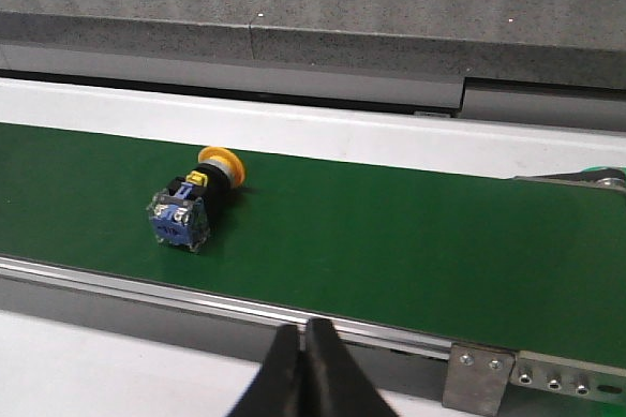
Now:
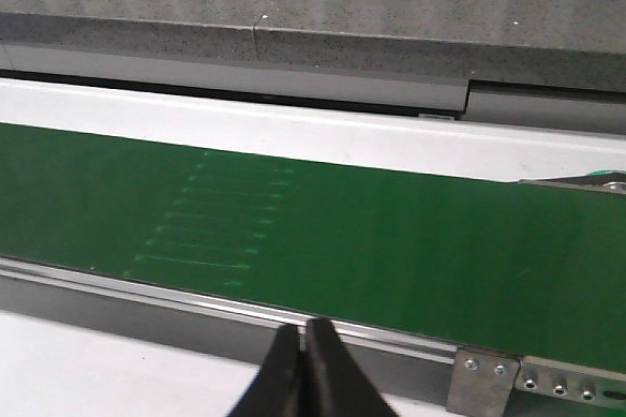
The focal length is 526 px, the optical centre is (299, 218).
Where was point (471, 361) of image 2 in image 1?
[466, 357]
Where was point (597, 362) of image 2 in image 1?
[591, 357]
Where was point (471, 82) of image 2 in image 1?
[466, 79]
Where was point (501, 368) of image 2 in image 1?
[496, 363]
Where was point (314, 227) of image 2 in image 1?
[311, 225]
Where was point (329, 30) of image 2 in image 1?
[325, 28]
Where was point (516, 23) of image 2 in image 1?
[510, 20]
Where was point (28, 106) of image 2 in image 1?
[25, 106]
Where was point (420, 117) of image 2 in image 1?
[416, 115]
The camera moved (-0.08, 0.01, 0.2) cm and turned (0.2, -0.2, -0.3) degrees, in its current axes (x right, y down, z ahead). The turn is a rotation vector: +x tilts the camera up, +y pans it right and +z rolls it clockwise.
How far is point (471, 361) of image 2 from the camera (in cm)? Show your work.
Same point in image 1: (466, 357)
Lens distortion: small
Without the rotation = (466, 357) rotated by (-0.2, 0.2, 0.3) degrees = (467, 360)
Disparity in x = 467 - 471 = -4 px, too small to triangulate
Depth ≈ 29.8 cm
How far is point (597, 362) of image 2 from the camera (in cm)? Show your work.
Same point in image 1: (591, 357)
Lens distortion: small
Without the rotation = (591, 357) rotated by (-0.2, 0.2, 0.3) degrees = (593, 361)
Disparity in x = 593 - 597 = -4 px, too small to triangulate
Depth ≈ 28.1 cm
